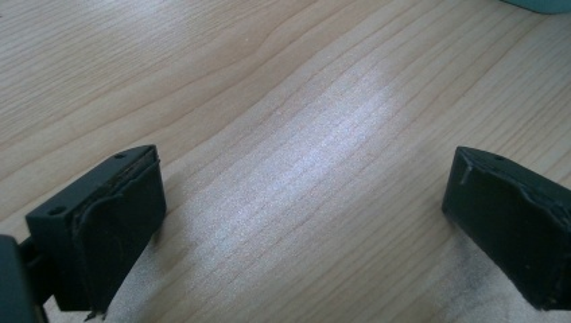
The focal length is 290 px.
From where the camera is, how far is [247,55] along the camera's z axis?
0.123 metres

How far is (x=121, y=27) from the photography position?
0.128m

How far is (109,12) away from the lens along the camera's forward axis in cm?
13.1

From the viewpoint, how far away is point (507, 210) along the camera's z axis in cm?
6.7

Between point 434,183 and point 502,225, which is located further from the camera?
point 434,183

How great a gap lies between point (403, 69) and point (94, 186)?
0.116m

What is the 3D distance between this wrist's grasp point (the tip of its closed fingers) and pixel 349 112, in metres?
0.026

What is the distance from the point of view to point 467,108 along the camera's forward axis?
4.51 inches

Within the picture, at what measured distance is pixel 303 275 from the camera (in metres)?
0.090

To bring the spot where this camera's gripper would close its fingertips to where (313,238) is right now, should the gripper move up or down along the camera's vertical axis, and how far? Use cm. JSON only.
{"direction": "down", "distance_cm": 2.3}

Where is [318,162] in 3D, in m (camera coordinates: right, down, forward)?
(0.012, 0.000, 0.105)

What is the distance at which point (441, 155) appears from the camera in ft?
0.349

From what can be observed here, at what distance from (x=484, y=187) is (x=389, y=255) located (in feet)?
0.115

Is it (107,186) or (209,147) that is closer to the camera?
(107,186)

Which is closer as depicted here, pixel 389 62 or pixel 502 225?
pixel 502 225

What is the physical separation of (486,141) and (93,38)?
166 mm

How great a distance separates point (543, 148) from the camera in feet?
0.355

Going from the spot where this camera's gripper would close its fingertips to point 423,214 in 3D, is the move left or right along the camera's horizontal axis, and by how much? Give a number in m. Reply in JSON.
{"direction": "right", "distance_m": 0.037}

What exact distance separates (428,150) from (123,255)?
102mm

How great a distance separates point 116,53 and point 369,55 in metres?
0.107

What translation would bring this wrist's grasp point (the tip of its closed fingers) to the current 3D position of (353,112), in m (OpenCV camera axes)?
(0.016, -0.021, 0.001)

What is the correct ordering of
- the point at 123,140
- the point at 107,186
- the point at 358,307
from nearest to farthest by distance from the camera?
the point at 107,186, the point at 358,307, the point at 123,140

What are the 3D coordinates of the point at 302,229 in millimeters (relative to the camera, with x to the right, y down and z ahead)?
(5, 22, 95)

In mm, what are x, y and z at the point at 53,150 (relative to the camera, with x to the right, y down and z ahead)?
(-84, -4, 105)

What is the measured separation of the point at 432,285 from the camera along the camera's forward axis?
89 millimetres

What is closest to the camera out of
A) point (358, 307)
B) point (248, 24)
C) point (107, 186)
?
point (107, 186)

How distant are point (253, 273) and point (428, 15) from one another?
0.135 m
